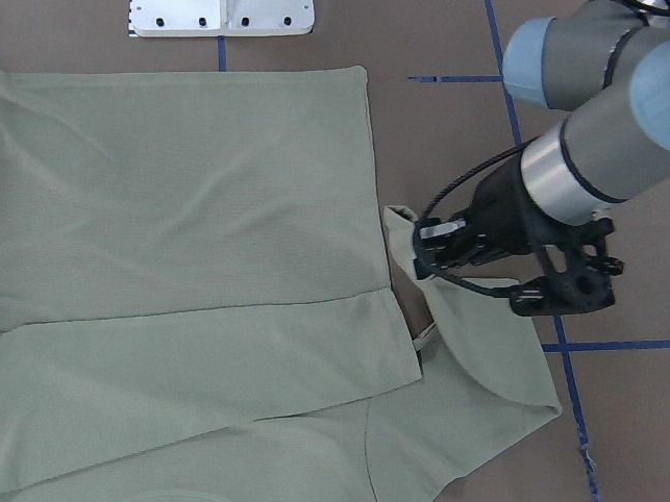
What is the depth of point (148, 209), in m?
0.903
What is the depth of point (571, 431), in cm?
81.5
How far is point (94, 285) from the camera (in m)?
0.860
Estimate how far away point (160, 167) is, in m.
0.938
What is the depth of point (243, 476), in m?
0.778
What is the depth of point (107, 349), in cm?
82.6
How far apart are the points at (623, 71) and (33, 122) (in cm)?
71.6
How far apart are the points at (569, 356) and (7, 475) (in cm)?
64.7
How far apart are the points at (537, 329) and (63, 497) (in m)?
0.573
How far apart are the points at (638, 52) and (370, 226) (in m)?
0.406
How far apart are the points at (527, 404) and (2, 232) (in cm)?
65.8
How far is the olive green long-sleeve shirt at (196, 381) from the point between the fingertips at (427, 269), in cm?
29.0
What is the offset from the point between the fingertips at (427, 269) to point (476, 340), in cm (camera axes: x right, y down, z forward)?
8.4, 8.4, 12.8
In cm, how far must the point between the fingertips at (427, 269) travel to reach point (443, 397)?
18.6
